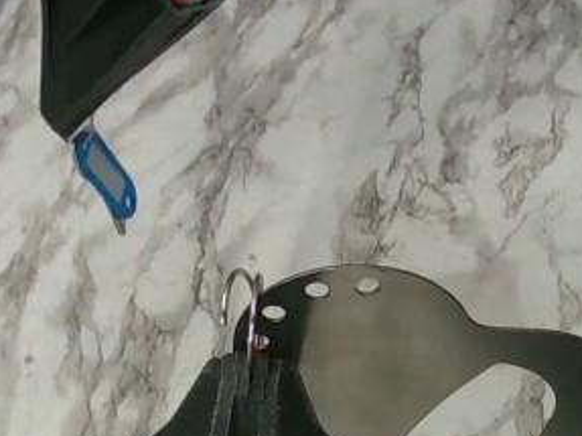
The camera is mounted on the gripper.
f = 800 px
[request] How far does the camera sit from pixel x=552, y=11? (in meters) A rough figure will do. Number only.
[reply] 0.56
[request] Which sits in front relative to the camera, pixel x=185, y=364 or pixel x=327, y=120?
[reply] pixel x=185, y=364
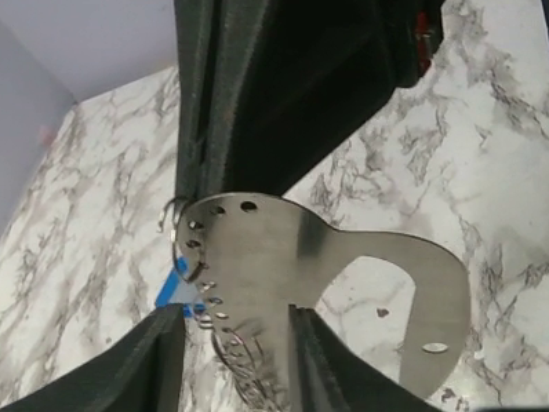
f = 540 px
[request] How far does the camera sit from pixel x=111, y=376? (in meters) A rough figure will do. Number only.
[reply] 0.09
[request] Which sits in front relative to the camera, pixel x=225, y=189 or pixel x=393, y=306?
[reply] pixel x=225, y=189
